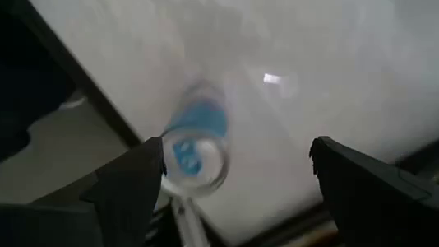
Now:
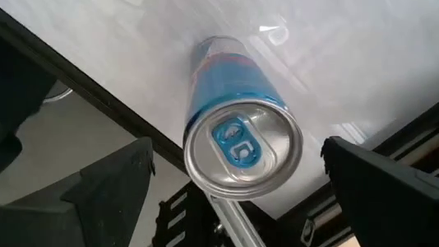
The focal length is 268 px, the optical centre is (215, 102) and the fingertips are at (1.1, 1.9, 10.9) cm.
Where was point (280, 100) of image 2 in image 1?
[226, 139]
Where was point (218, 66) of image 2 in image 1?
[196, 104]
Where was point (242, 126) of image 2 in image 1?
[192, 146]
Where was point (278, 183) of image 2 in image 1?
[210, 192]
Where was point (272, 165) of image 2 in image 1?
[208, 179]
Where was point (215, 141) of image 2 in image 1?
[174, 151]
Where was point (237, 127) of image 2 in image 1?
[189, 145]
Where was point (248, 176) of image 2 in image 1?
[191, 181]
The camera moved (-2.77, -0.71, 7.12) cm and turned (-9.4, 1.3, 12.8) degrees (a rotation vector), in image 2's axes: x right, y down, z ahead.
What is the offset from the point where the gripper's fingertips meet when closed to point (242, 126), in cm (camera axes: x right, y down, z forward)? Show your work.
In image 1: (192, 146)
Lens distortion: small
Without the rotation = (192, 146) rotated by (9.4, -1.3, -12.8) degrees = (192, 107)
Disparity in x = 192 - 242 = -50 px
Pixels from centre = 192 - 215 = -23 px
Depth = (focal length * move right - pixels from centre * move ahead) / disparity = (268 * (-2.77) - (-23) * 7.12) / (-50) = (-742.36 - (-163.76)) / (-50) = -578.6 / (-50) = 11.6 cm
Right of the camera = (x - centre x) * depth / focal length = (242 - 215) * 11.6 / 268 = 1.2 cm
Down from the camera = (y - centre y) * depth / focal length = (126 - 102) * 11.6 / 268 = 1.0 cm
From the fingertips = (right, down, depth) - fingertips = (1.2, 1.0, 11.6) - (1.1, 1.9, 10.9) = (0.1, -0.9, 0.7) cm
Between the fingers? maybe
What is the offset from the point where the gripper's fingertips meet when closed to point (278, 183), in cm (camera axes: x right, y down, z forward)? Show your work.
In image 1: (210, 192)
Lens distortion: small
Without the rotation = (210, 192) rotated by (9.4, -1.3, -12.8) degrees = (219, 145)
Disparity in x = 219 - 278 = -59 px
Pixels from centre = 219 - 215 = 4 px
Depth = (focal length * move right - pixels from centre * move ahead) / disparity = (268 * (-2.77) - 4 * 7.12) / (-59) = (-742.36 - 28.48) / (-59) = -770.84 / (-59) = 13.1 cm
Right of the camera = (x - centre x) * depth / focal length = (278 - 215) * 13.1 / 268 = 3.1 cm
Down from the camera = (y - centre y) * depth / focal length = (183 - 102) * 13.1 / 268 = 4.0 cm
From the fingertips = (right, down, depth) - fingertips = (3.1, 4.0, 13.1) - (1.1, 1.9, 10.9) = (2.0, 2.1, 2.2) cm
Between the fingers? no
